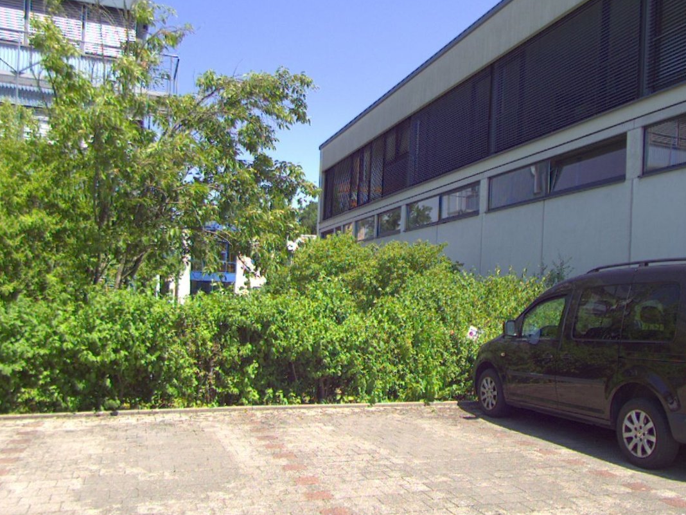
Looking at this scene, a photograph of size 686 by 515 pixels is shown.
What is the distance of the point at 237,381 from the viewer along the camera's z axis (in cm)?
827

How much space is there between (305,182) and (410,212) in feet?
39.1

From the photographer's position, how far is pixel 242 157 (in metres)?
12.0

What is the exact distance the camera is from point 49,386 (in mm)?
7588

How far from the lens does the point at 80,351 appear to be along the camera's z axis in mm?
7357

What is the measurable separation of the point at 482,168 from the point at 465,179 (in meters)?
1.15

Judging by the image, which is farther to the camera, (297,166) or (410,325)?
(297,166)

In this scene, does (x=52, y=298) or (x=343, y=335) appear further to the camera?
(x=343, y=335)

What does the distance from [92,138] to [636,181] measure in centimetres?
985

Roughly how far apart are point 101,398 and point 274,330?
90.1 inches

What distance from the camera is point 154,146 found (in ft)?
27.9

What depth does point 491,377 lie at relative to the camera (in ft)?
26.8

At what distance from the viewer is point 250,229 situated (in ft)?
35.2

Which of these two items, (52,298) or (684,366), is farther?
(52,298)

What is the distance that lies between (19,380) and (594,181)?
11416 millimetres

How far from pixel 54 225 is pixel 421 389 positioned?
572 cm

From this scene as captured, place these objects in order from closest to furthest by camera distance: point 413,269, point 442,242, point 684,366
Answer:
point 684,366, point 413,269, point 442,242

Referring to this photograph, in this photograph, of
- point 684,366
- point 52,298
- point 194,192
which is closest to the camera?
point 684,366

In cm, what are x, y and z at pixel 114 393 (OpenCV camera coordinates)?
(-288, 164, 790)

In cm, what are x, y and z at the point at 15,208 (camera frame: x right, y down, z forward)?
(-443, -63, 865)

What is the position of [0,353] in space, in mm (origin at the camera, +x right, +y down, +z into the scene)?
(-3993, 1080, 7374)

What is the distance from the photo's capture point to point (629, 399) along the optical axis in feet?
19.2

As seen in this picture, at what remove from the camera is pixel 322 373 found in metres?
9.02
